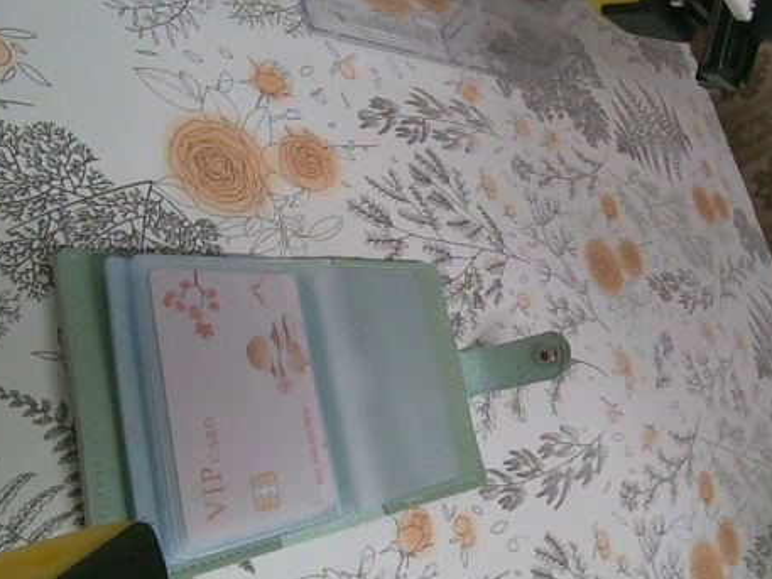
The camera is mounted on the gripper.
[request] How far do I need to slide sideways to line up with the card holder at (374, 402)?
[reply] 1.5 in to the left.
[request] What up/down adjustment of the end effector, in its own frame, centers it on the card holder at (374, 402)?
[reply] 2.9 in down.
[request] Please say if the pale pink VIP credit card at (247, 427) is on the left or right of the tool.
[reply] Left.
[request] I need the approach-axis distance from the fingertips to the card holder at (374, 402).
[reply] 5.8 in.
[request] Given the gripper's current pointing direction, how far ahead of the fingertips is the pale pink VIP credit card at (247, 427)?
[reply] 4.2 in.
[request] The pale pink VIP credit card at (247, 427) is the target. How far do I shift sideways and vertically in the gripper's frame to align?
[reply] 2.9 in to the left; 2.2 in down.
